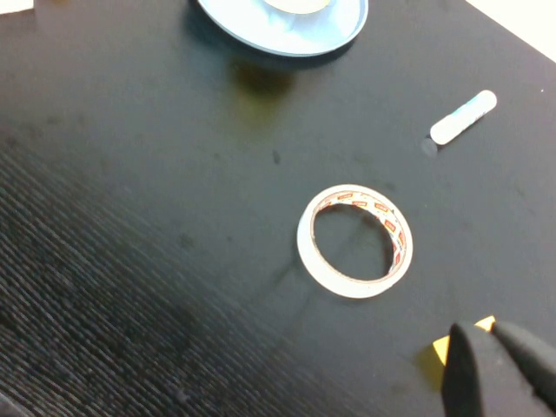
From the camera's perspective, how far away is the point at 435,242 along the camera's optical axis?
1.521ft

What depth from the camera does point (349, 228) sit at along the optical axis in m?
0.443

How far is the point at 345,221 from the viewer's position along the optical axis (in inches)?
17.51

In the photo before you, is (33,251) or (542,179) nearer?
(33,251)

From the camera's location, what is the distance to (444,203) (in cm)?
48.5

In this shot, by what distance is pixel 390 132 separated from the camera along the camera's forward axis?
0.506m

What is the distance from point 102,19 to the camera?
48.4 cm

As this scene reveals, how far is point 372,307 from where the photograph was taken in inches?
16.65

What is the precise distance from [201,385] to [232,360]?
27 millimetres

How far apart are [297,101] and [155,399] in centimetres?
29.0

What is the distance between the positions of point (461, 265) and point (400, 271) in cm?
8.2

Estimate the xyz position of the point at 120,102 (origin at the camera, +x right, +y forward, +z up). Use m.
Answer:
(-0.129, 0.452, 0.096)

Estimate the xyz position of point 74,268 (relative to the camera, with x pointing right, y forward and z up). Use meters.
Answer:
(-0.143, 0.385, -0.039)

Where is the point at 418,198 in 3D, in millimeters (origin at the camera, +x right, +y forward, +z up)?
(134, 480, 15)

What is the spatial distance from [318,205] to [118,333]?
0.584 feet

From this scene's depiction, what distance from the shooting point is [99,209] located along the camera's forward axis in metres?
0.407

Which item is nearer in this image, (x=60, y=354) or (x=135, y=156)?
(x=60, y=354)

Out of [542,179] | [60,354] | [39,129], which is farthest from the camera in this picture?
[542,179]

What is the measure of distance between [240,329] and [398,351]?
126 millimetres

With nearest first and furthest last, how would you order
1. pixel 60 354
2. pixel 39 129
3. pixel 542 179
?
pixel 60 354 < pixel 39 129 < pixel 542 179

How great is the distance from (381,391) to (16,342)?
0.262 metres

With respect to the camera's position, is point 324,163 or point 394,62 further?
point 394,62

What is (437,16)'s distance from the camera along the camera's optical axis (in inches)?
23.42
